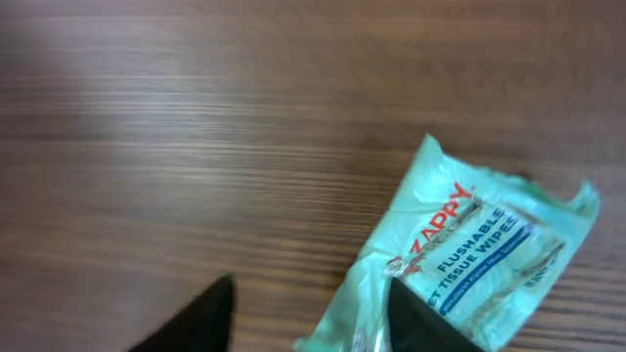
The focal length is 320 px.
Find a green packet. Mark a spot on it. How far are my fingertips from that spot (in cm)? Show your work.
Where the fingertips would meet: pixel (309, 291), depth ≈ 9.5 cm
Green packet: pixel (476, 239), depth ≈ 14.6 cm
Ahead = object depth − fingertip depth = 14.6 − 9.5 = 5.1 cm
Right of the fingertips ≈ 7.7 cm
Down from the fingertips ≈ -0.5 cm
Total distance = √(ahead² + right² + down²) = √(5.1² + 7.7² + (-0.5)²) = 9.2 cm
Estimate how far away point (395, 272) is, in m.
0.152
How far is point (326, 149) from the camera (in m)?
0.159
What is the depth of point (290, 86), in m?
0.160
